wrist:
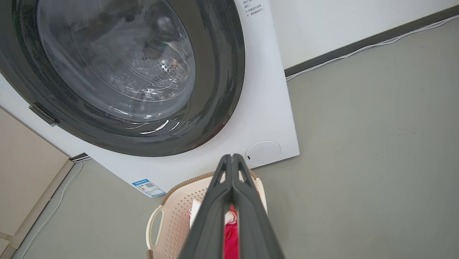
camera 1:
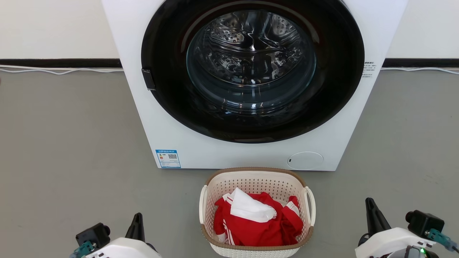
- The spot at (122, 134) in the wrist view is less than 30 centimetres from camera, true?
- no
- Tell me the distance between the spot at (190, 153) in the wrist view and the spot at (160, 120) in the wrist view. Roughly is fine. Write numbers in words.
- fourteen centimetres
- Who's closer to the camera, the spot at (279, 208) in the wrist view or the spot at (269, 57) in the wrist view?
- the spot at (269, 57) in the wrist view
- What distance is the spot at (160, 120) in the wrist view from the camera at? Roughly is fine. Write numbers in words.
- forty-three centimetres
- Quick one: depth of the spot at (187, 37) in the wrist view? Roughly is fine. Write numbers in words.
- thirty-two centimetres
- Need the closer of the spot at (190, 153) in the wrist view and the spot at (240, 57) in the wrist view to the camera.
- the spot at (240, 57) in the wrist view
